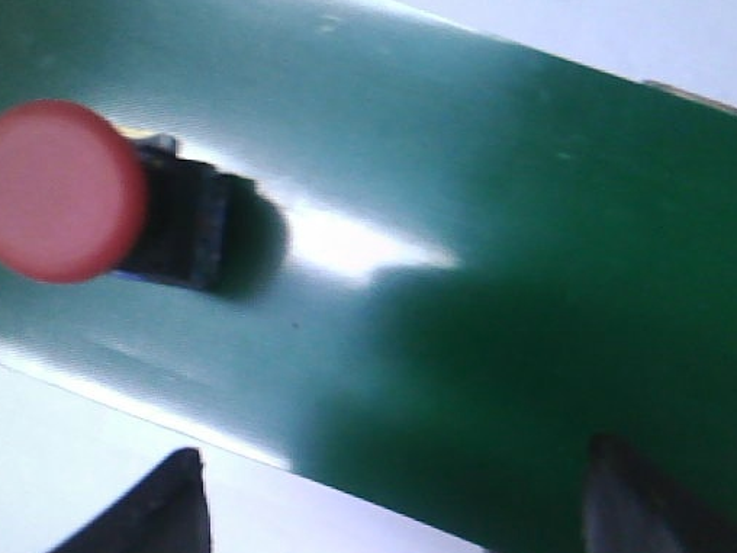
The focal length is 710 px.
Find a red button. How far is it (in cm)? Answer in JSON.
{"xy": [55, 189], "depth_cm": 15.5}
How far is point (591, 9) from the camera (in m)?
0.273
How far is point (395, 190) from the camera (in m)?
0.219
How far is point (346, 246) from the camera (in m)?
0.221
